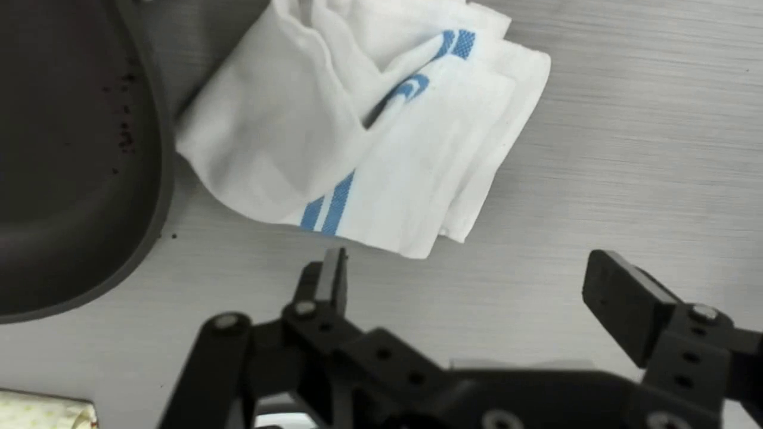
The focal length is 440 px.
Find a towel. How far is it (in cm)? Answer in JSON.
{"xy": [350, 126], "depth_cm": 24.9}
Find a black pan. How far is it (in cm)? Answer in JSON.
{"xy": [86, 145], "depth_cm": 27.1}
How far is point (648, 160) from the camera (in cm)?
29.8
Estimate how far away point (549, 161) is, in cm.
29.5
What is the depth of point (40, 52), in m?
0.24
